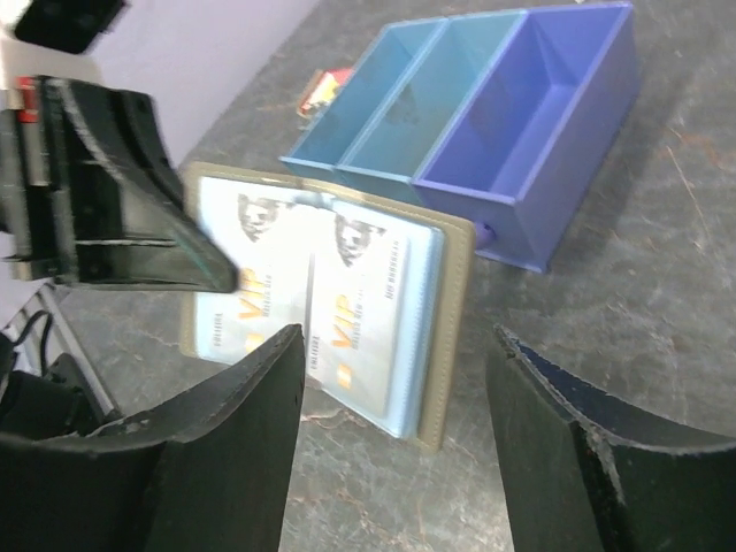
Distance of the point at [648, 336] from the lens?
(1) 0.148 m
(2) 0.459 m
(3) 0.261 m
3
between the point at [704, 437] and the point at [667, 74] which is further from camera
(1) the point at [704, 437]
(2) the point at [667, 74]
2
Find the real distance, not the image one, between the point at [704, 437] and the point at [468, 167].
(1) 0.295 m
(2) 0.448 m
1
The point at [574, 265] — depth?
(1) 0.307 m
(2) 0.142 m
1
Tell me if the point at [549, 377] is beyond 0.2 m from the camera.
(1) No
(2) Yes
1
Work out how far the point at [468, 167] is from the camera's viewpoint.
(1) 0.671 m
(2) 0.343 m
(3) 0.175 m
2
